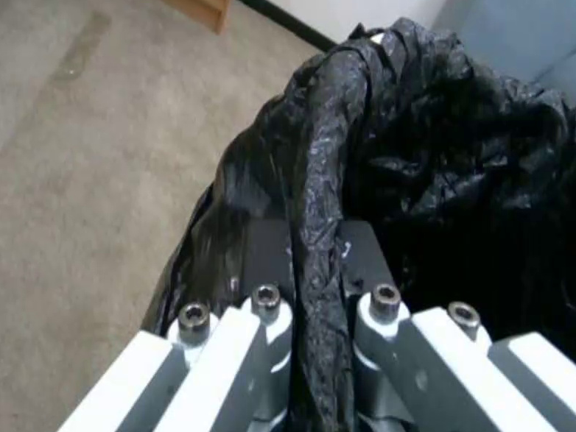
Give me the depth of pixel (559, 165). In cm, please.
19.8 cm
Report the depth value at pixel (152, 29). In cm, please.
92.8 cm
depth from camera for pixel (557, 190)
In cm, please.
20.1 cm
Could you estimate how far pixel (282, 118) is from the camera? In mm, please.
135 mm
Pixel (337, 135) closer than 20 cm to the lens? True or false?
true
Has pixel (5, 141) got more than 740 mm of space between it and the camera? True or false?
false
